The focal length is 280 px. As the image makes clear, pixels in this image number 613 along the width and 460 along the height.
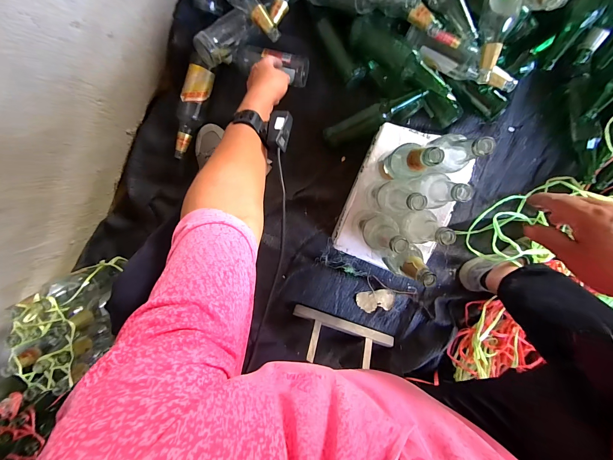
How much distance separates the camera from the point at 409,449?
0.257m

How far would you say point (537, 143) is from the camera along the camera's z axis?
29.63 inches

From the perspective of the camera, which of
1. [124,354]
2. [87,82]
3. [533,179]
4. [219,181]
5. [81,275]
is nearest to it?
[124,354]

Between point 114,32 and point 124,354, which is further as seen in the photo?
point 114,32

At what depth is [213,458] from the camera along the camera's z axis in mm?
162

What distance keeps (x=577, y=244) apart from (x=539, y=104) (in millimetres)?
647

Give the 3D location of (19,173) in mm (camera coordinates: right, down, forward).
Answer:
(-506, -100, 496)

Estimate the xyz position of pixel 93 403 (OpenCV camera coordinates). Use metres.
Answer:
(-0.125, 0.101, 0.164)

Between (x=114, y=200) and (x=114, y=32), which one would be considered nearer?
(x=114, y=32)

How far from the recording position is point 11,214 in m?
0.521

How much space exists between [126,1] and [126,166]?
14.38 inches

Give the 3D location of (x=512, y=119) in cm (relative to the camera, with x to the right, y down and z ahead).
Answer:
(53.6, -28.8, 73.3)

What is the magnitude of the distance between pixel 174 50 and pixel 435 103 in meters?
0.654

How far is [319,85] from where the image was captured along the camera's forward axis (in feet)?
2.394

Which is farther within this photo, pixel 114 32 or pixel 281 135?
pixel 114 32

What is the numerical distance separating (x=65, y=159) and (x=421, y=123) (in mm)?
822

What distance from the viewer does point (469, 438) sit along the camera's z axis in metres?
0.278

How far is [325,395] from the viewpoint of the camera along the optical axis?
0.265 meters

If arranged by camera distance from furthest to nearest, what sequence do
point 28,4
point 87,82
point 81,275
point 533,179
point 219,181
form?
point 533,179 → point 81,275 → point 87,82 → point 28,4 → point 219,181

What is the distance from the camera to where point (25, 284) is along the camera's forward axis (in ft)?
2.077

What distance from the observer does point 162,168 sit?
0.738 metres

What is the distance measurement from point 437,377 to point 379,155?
652 mm

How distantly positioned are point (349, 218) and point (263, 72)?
0.354 m
